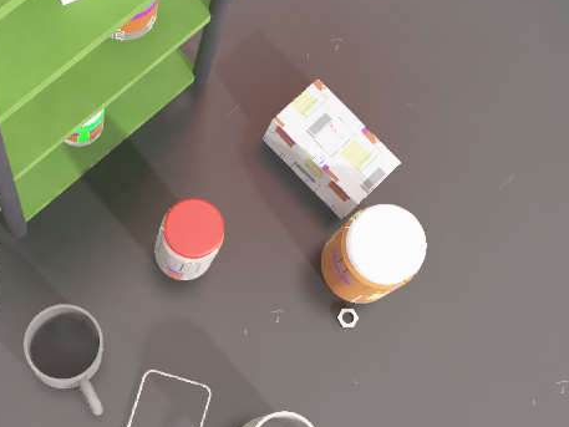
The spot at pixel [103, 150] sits 1.108 m from the camera.
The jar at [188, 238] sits 0.989 m from the camera.
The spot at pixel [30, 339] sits 1.017 m from the camera.
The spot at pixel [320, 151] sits 1.088 m from the camera.
